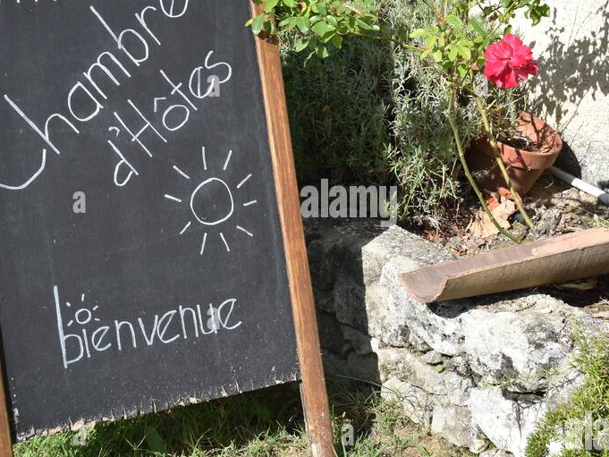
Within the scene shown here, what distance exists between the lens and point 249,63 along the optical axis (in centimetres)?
243

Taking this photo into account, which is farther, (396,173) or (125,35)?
(396,173)

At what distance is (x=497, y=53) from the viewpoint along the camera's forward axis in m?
2.86

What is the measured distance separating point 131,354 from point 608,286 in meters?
1.47

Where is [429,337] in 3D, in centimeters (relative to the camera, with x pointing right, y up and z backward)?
(37, -32, -265)

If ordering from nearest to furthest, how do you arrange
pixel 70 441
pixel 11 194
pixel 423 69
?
pixel 11 194
pixel 70 441
pixel 423 69

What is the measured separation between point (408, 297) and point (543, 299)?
0.41m

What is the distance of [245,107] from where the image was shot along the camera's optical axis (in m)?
2.44

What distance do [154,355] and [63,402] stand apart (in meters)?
0.26

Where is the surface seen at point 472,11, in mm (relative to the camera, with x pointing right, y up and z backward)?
(705, 911, -3745)

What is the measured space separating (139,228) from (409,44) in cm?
121

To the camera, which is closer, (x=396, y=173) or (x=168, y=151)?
(x=168, y=151)

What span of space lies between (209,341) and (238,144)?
54 centimetres

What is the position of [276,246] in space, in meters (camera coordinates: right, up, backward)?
(-0.08, -0.05, -2.49)

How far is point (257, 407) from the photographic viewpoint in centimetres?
281

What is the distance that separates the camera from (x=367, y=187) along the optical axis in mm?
3143

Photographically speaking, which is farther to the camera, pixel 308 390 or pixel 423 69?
pixel 423 69

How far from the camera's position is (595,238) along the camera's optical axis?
100 inches

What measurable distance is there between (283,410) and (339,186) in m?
0.83

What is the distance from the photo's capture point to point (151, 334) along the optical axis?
239cm

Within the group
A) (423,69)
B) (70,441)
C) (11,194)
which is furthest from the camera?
(423,69)

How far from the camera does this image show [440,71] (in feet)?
10.2

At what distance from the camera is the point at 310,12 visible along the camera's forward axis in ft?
8.00
